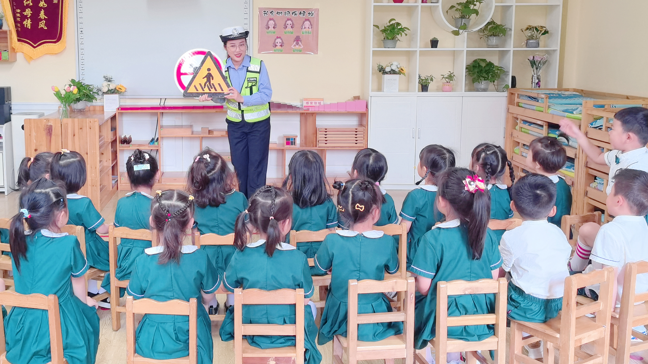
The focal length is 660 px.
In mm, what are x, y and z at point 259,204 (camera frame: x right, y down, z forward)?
(-242, 84, 2452)

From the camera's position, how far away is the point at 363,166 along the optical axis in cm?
346

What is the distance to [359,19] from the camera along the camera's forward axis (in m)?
6.63

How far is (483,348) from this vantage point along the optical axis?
2.64 m

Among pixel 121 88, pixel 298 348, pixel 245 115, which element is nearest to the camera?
pixel 298 348

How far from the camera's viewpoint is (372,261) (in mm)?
2638

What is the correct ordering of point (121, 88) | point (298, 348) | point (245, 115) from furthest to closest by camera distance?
point (121, 88), point (245, 115), point (298, 348)

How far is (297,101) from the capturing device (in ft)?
22.0

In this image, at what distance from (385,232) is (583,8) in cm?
443

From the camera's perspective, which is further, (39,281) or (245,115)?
(245,115)

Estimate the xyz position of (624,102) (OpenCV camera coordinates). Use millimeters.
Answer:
(2091, -566, 4861)

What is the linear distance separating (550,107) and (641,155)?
6.71 feet

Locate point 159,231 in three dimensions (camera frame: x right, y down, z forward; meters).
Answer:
(-0.63, 0.19, 2.50)

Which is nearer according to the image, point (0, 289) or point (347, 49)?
point (0, 289)

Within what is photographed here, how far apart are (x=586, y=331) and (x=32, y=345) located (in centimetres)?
211

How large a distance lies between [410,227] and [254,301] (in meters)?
1.43

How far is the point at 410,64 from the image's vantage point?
6686 millimetres

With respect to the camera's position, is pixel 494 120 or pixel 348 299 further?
pixel 494 120

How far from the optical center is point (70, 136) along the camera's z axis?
203 inches

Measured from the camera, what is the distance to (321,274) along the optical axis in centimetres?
287

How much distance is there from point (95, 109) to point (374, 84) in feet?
9.06

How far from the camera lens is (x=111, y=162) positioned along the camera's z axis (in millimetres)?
6285

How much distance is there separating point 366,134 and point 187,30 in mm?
2055
